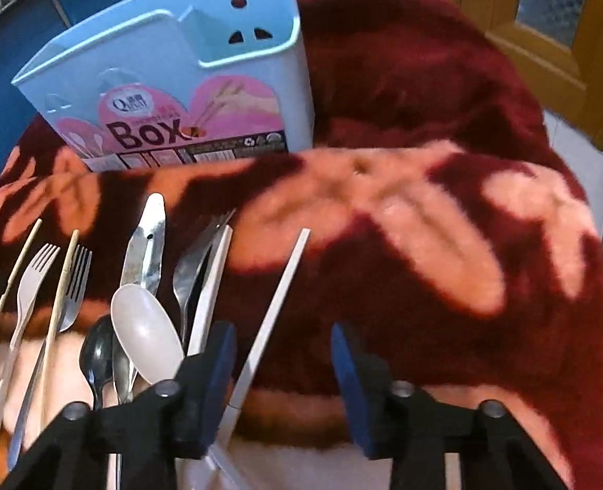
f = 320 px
how far away is the white spoon at (x=145, y=330) from the camera in this shot
(Unit: millimeters)
The depth is 129 mm.
What distance separates point (x=81, y=178) from the camera? (Unit: millimeters)
It's roughly 208 mm from the lens.
Please report the distance between the lens and point (x=248, y=209). (Unit: millimeters)
It's roughly 167 mm from the lens.
Measure how far the white spoon at (x=145, y=330) and point (x=485, y=170) are from each other. (Unit: millimeters)
Somewhere around 195 mm.
Say the depth of the white chopstick at (x=275, y=309). (Unit: millimeters)
135 mm or so.
Please report the distance between the lens and point (x=485, y=170). (Unit: millimeters)
I'd estimate 155 mm.
What's the length of the vector from the blanket at (x=461, y=252) to point (x=454, y=196)? (Unit: millimeters)
They're about 31 mm apart.
How much distance separates the camera from the blanket at (x=461, y=252)? (Unit: millimeters)
Depth: 139 mm.
